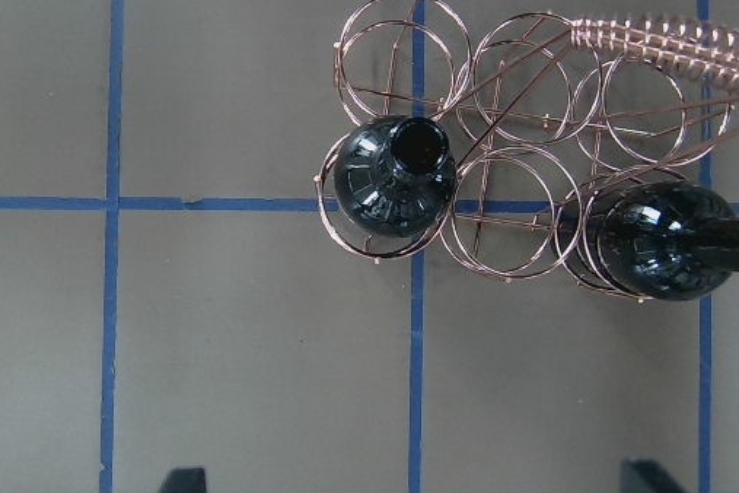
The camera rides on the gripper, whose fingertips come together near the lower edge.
range to the bottle at x=395, y=167 from gripper tips: 15.7 cm
